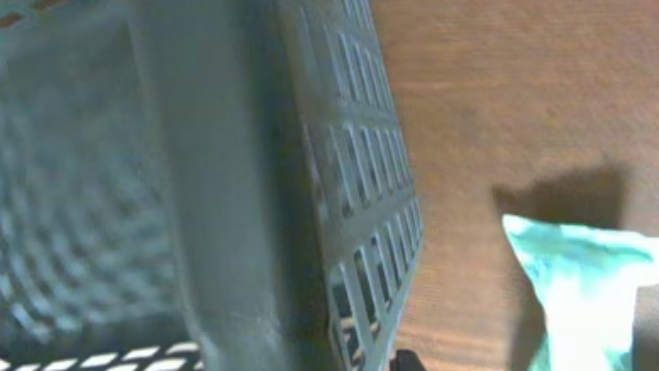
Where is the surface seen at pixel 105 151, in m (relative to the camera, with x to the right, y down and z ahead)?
(-0.147, -0.022, 0.360)

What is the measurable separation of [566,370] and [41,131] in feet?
1.151

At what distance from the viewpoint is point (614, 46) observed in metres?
0.291

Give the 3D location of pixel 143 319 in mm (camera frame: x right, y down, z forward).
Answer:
(-126, 91, 374)

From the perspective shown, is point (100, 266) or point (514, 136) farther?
point (100, 266)

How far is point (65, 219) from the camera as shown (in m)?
0.379

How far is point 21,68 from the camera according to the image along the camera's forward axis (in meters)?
0.361

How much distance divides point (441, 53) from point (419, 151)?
59mm

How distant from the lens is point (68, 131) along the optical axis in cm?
36.5

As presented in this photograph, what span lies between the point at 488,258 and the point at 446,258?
0.082 ft

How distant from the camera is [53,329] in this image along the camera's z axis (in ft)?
1.275

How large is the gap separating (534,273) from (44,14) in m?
0.328

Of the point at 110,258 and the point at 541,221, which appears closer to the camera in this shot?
the point at 541,221

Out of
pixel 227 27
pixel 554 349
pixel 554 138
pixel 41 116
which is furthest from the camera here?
pixel 41 116

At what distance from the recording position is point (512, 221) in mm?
302

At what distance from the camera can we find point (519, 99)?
0.310 metres

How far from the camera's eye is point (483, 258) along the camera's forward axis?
32.7 centimetres

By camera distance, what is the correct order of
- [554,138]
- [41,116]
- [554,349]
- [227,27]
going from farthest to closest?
[41,116]
[554,138]
[554,349]
[227,27]

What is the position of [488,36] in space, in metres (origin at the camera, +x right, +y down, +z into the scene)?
(0.091, -0.085, 0.312)

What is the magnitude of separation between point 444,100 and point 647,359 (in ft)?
0.602

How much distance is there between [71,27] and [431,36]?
0.730 feet

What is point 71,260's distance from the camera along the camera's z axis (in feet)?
1.254

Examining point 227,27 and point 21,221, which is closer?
point 227,27
